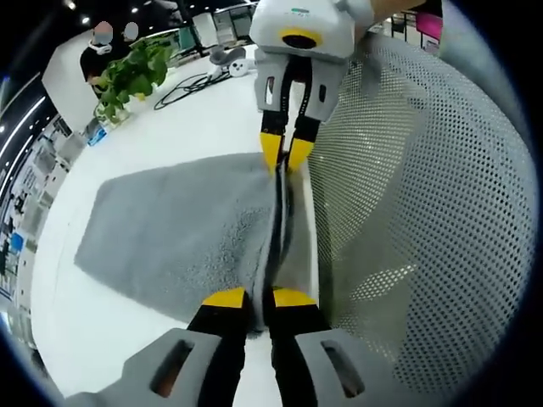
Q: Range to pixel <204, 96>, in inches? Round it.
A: Maybe 16 inches.
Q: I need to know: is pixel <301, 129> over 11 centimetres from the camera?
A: Yes.
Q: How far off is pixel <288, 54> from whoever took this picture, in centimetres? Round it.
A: Looks like 11 centimetres.
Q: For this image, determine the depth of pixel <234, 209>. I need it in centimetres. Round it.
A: 17 centimetres from the camera.
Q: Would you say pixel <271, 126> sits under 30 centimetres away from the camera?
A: Yes.
